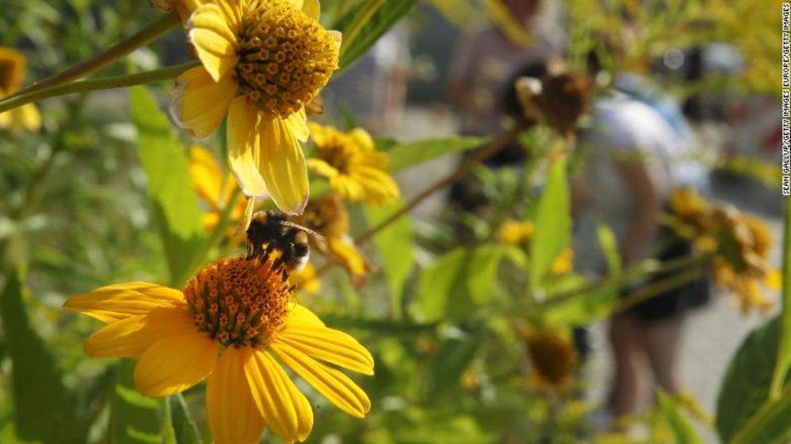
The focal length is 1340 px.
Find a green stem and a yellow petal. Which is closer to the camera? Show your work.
Green stem: pixel (107, 55), depth ≈ 23.1 cm
Yellow petal: pixel (125, 301), depth ≈ 26.1 cm
Depths: 23.1 < 26.1
Closer: green stem
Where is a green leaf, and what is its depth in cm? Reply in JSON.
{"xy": [167, 184], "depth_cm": 32.6}
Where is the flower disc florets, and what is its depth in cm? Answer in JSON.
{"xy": [239, 300], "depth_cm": 28.1}
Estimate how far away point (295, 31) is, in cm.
26.7
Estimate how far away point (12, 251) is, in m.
0.43
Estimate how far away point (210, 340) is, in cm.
26.9
